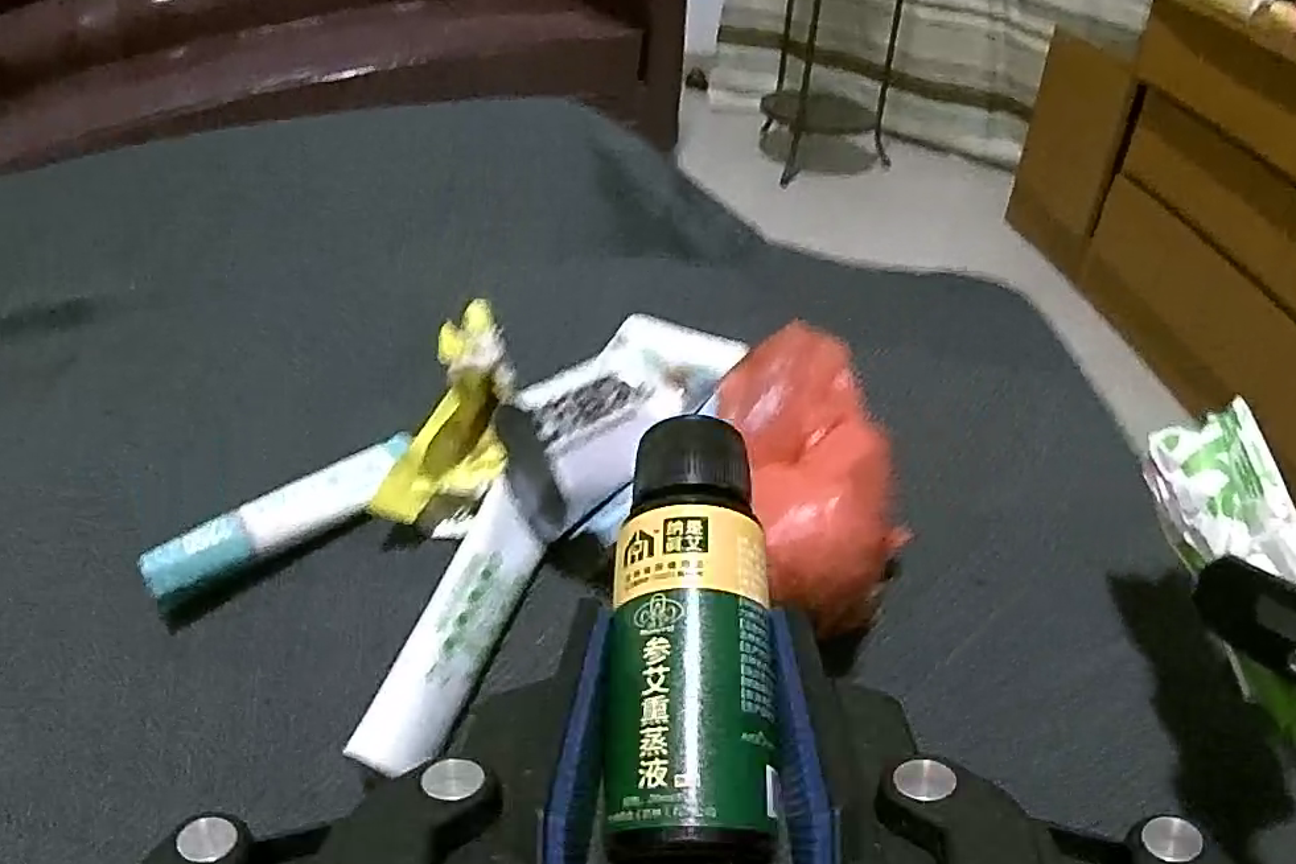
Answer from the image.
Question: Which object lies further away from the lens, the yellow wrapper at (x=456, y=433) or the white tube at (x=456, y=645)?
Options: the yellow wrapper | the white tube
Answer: the yellow wrapper

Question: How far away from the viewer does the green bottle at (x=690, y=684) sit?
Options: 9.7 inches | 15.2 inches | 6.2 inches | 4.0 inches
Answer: 4.0 inches

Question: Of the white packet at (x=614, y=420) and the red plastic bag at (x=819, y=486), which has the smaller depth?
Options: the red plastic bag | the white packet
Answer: the red plastic bag

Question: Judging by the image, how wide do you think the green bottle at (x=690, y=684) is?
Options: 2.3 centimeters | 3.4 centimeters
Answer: 2.3 centimeters

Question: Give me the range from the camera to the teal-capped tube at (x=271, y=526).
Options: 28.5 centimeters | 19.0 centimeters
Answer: 19.0 centimeters

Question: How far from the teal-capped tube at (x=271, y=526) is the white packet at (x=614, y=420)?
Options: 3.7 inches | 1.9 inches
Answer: 3.7 inches

